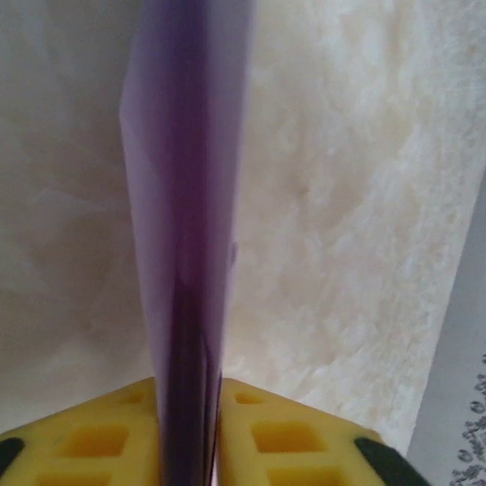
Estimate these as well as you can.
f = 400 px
Query: Give the straight-line distance between the lilac paper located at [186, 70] and the tool tip. Reply in plain English.
Result: Distance is 10.1 cm.
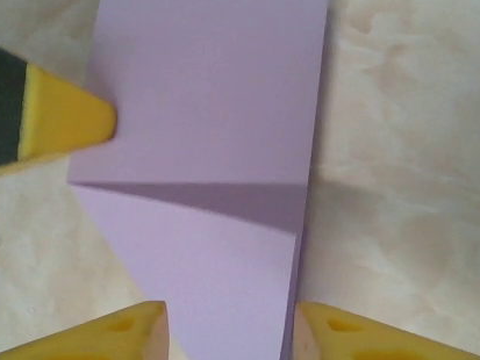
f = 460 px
Query: Give the straight-line distance between the paper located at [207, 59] and the tool tip. Reply in plain English.
Result: Distance is 12.9 cm.
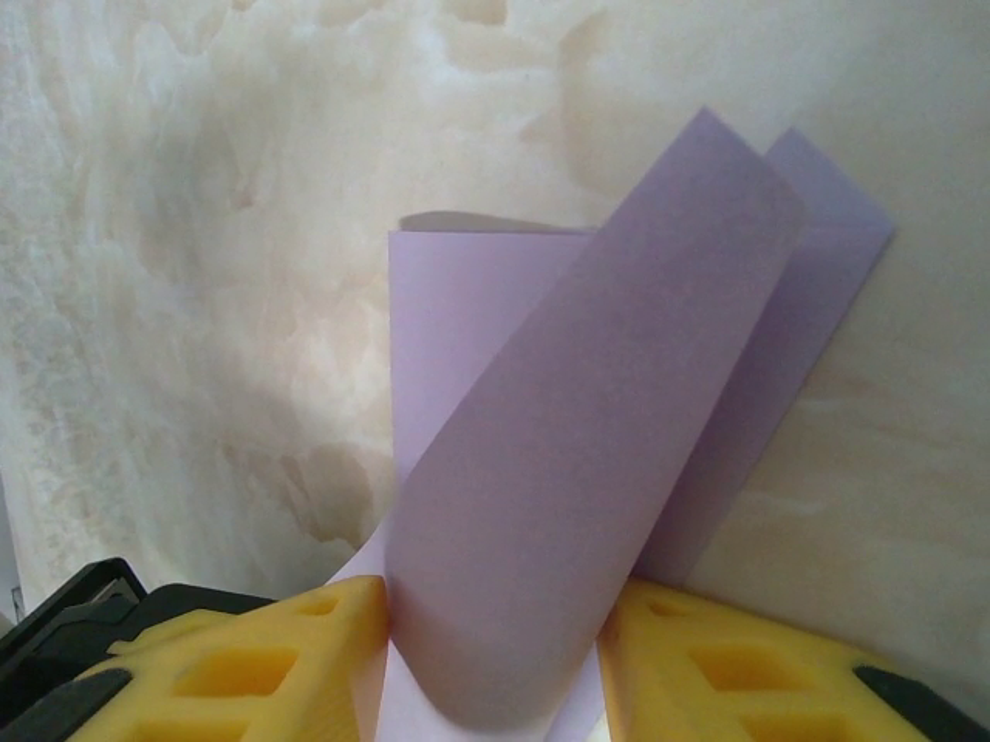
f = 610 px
Query: Give the straight-line distance between the lilac paper located at [511, 549] and the tool tip. Reply in plain English.
Result: Distance is 1.7 cm.
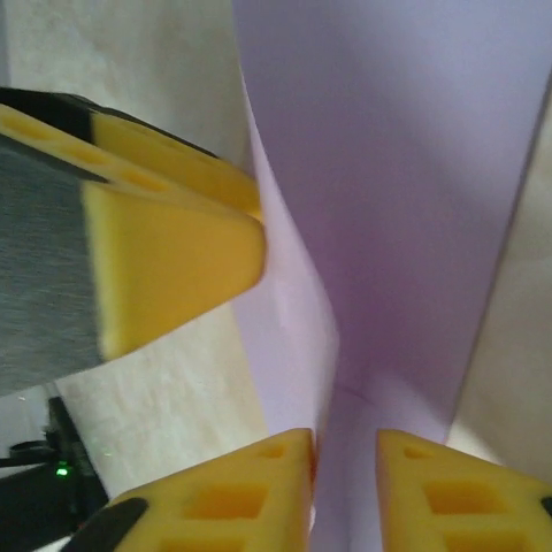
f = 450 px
Query: Give the straight-line distance between the lilac paper located at [397, 108] and the tool tip. Reply in plain English.
Result: Distance is 7.7 cm.
